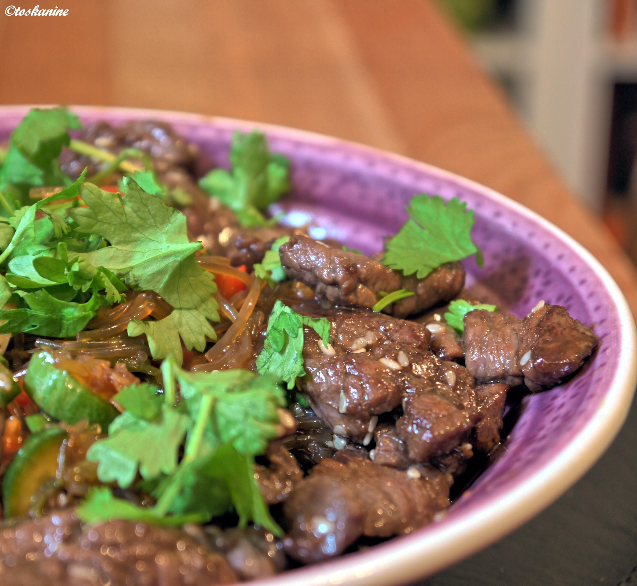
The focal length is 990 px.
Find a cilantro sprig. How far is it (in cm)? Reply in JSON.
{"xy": [204, 440], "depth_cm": 21.7}
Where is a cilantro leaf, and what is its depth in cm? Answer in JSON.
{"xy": [151, 255], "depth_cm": 25.6}
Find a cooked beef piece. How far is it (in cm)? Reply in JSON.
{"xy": [366, 278], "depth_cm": 26.8}
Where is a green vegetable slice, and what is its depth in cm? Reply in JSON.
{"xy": [64, 394], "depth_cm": 23.2}
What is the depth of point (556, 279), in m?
0.282
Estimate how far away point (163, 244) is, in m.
0.257
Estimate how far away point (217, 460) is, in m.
0.210
